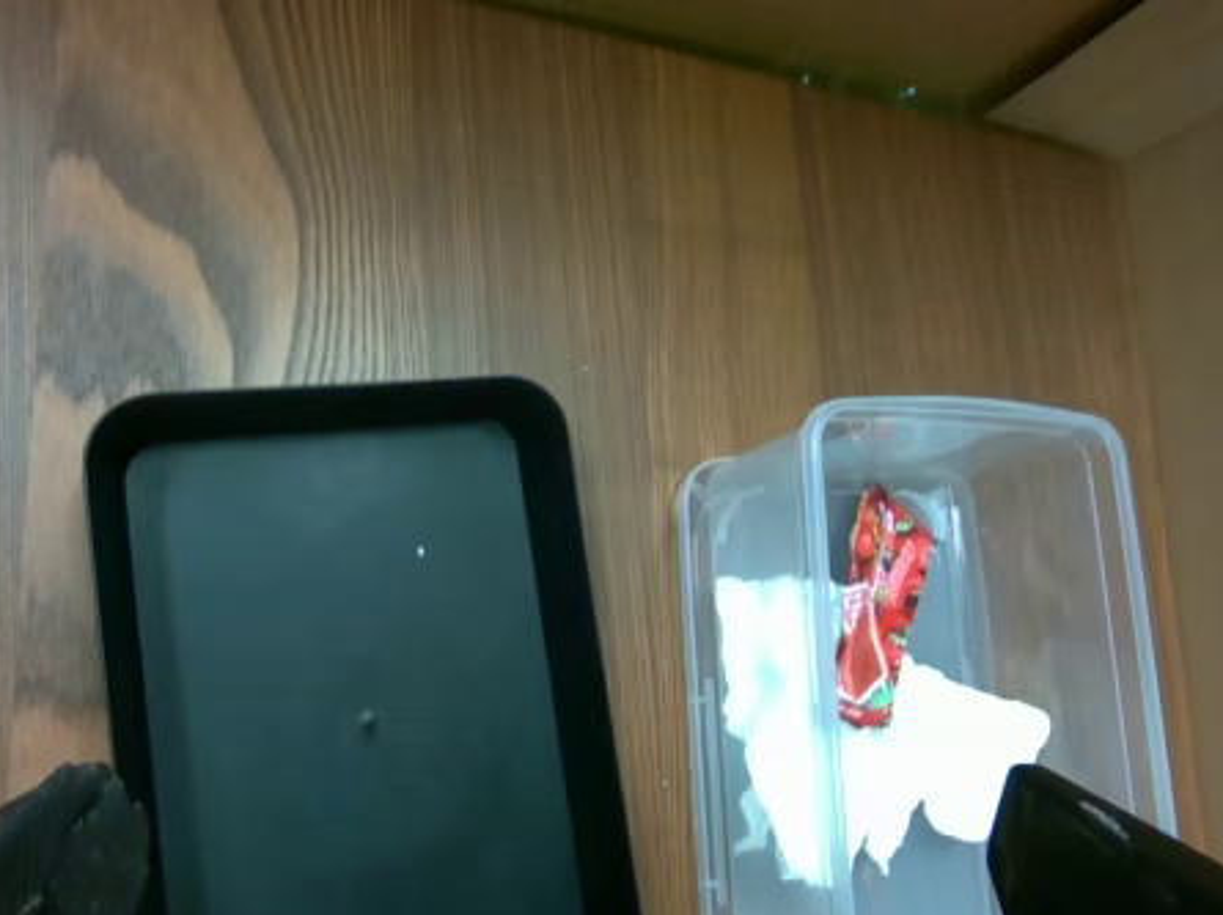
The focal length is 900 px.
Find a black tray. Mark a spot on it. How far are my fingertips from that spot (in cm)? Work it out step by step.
Where the fingertips would meet: pixel (558, 810), depth ≈ 9.5 cm
Black tray: pixel (355, 660), depth ≈ 37.4 cm
Forward = object depth - fingertip depth = 37.4 - 9.5 = 27.9 cm
Right of the fingertips ≈ -8.8 cm
Down from the fingertips ≈ 3.6 cm
Total distance = √(forward² + right² + down²) = √(27.9² + (-8.8)² + 3.6²) = 29.5 cm
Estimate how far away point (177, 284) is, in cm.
37.1
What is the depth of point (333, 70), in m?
0.41
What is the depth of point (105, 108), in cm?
37.1
